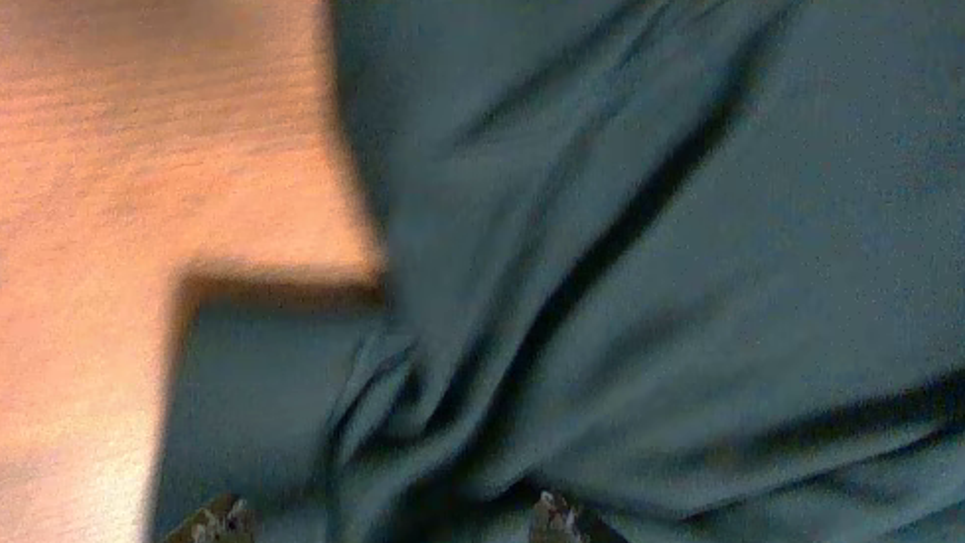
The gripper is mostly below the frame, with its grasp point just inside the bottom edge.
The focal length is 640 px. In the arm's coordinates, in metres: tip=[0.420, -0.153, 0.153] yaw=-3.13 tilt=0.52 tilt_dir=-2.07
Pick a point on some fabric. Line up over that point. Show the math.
Fabric: at (689, 174)
Spot straight below the gripper: (277, 380)
Offset right in the picture ≈ 0.185 m
Offset up in the picture ≈ 0.090 m
Picture right, in the arm's axes = (cos(yaw), sin(yaw)) = (cos(-3.13), sin(-3.13)) = (-1.000, -0.012)
Picture up, in the arm's axes = (-sin(yaw), cos(yaw)) = (0.012, -1.000)
Move = offset right × picture right + offset up × picture up = 0.185 × (-1.000, -0.012) + 0.090 × (0.012, -1.000) = (-0.184, -0.092) m
Target = tip + move = (0.420, -0.153) + (-0.184, -0.092) = (0.236, -0.245) m
Distance to move = √((-0.184)² + (-0.092)²) = 0.206 m
Lined up to begin with (within 0.02 m)? 0.206 ≥ 0.02, so no
